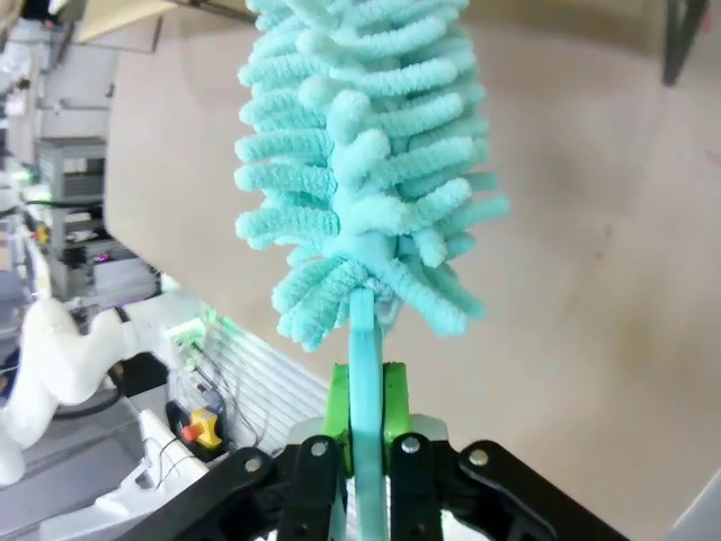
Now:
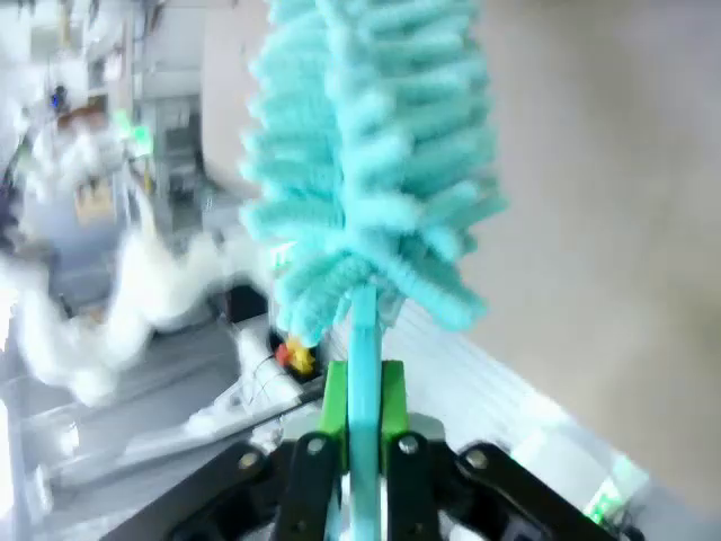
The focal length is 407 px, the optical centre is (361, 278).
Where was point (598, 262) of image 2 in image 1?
[525, 337]
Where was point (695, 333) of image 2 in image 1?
[619, 396]
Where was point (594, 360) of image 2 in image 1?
[519, 425]
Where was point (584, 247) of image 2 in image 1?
[511, 323]
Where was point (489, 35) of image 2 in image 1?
hidden
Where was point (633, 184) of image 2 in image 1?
[563, 265]
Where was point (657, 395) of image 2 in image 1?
[582, 453]
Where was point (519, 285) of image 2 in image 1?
[444, 358]
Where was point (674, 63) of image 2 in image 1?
[613, 154]
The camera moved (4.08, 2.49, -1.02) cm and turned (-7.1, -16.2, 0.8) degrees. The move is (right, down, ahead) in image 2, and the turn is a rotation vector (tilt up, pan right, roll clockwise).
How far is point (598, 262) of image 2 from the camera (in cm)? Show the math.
Same point in image 1: (525, 337)
Lens distortion: too large to triangulate
Depth: about 31.4 cm
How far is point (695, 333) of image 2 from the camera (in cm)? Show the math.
Same point in image 1: (619, 396)
Lens distortion: too large to triangulate
Depth: about 25.4 cm
